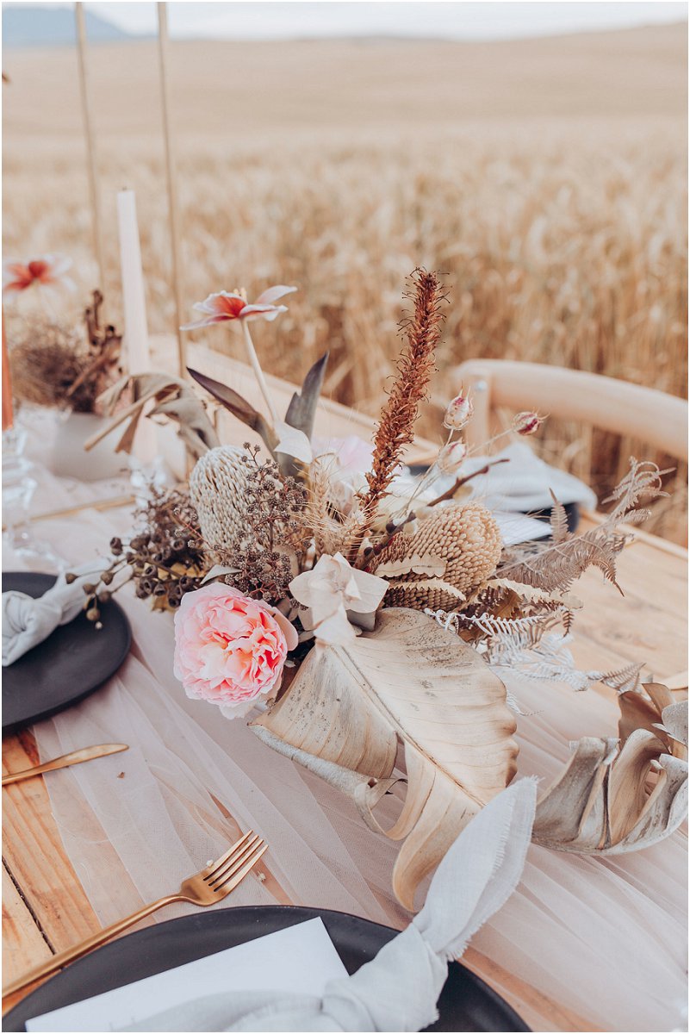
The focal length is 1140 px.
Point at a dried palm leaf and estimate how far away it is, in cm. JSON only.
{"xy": [409, 713], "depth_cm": 72.9}
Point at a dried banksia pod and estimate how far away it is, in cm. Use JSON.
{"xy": [441, 558], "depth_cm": 78.7}
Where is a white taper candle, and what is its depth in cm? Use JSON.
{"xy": [134, 310], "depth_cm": 114.1}
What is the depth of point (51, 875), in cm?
75.3
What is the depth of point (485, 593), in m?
0.825
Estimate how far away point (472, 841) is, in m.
0.678
